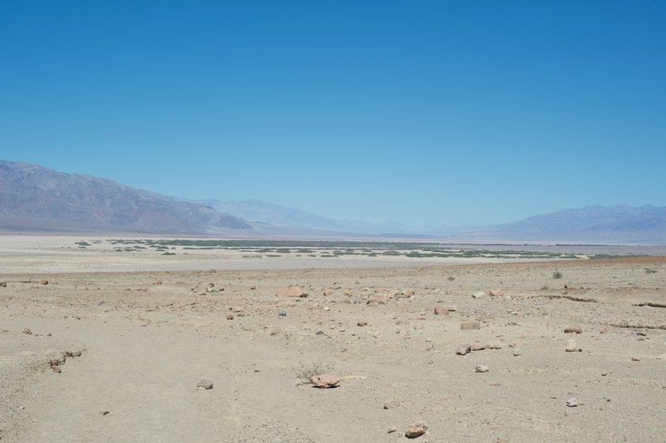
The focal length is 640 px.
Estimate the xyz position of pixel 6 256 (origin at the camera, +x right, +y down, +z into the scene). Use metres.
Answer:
(-26.01, 2.83, 50.66)

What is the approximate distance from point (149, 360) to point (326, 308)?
21.2 ft

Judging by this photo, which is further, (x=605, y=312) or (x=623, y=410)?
(x=605, y=312)

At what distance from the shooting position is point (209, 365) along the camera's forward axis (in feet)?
38.2

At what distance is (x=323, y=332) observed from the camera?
1423cm

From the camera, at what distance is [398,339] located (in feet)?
43.6

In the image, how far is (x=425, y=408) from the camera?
28.1ft

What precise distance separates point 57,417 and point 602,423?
687 centimetres

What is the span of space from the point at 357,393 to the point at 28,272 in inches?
1237

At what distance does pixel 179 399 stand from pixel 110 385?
1535 millimetres

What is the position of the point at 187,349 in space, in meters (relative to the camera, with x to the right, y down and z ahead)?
(-3.02, 2.67, 13.24)

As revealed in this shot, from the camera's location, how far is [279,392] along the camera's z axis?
9709 mm

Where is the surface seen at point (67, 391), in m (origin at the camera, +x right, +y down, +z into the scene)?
(-4.05, 2.59, 9.70)

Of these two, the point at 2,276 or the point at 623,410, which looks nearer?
the point at 623,410

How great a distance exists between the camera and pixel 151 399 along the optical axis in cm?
935

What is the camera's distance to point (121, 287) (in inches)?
1011

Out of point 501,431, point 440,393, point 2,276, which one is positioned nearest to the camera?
point 501,431

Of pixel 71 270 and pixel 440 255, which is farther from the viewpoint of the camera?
pixel 440 255

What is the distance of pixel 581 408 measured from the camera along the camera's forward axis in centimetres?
822

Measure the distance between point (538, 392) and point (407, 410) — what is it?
2052mm

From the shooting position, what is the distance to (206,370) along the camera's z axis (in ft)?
37.0

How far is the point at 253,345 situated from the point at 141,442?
20.3 ft

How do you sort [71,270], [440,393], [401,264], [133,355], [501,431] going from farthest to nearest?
[401,264] > [71,270] > [133,355] > [440,393] > [501,431]
